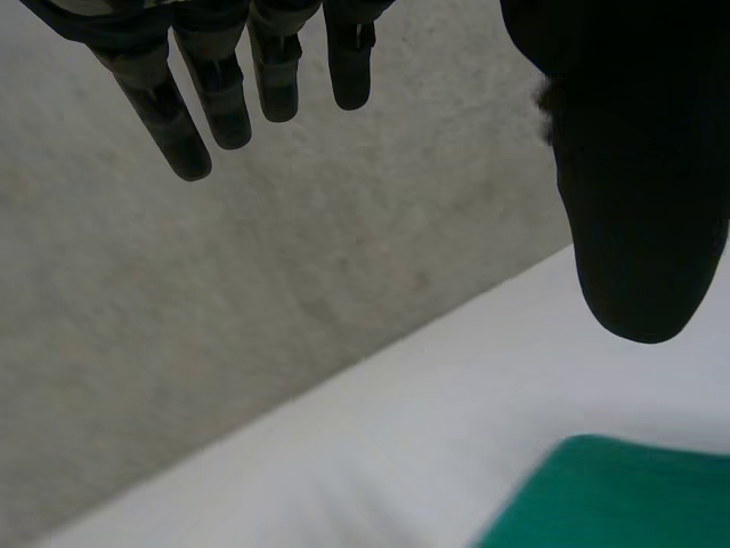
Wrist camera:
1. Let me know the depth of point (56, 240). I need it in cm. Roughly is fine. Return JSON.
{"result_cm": 55}
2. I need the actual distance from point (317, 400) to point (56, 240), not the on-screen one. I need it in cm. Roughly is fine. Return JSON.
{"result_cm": 39}
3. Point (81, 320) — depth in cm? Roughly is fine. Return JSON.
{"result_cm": 56}
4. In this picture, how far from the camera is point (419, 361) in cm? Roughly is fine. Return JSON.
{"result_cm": 61}
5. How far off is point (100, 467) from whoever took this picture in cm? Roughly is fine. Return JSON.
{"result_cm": 57}
